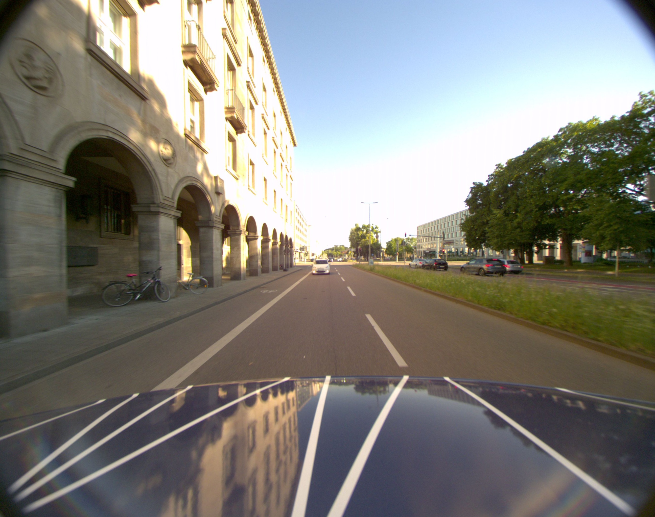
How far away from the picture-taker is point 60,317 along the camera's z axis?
192 inches

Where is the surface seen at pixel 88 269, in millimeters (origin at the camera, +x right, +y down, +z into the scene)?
(-9152, 333, 8741)

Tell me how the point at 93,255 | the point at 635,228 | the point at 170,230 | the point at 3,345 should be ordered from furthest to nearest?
the point at 635,228
the point at 93,255
the point at 170,230
the point at 3,345

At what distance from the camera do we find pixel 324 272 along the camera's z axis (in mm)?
21352

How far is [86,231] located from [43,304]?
5698 mm

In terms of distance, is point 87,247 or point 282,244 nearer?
point 87,247

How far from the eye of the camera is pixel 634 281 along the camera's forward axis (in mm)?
15142

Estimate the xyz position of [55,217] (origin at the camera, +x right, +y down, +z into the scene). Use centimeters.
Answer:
(-572, -91, 482)

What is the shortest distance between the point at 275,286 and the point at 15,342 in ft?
33.2

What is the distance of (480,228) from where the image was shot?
1324 inches

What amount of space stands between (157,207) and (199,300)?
3573 mm

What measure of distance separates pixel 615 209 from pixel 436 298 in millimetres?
20794

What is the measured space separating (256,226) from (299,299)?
10.6 m

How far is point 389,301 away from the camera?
8477 millimetres

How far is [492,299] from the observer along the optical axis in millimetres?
6699

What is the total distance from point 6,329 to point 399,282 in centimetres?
1359

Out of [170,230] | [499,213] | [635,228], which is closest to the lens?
[170,230]

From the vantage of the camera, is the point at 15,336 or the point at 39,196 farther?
the point at 39,196

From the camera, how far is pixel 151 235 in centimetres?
762

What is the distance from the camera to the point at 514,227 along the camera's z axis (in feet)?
95.4

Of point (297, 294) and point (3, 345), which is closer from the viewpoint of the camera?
point (3, 345)

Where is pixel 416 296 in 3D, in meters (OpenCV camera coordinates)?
(3.53, 1.43, 9.25)

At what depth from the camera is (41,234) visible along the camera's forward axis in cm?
457
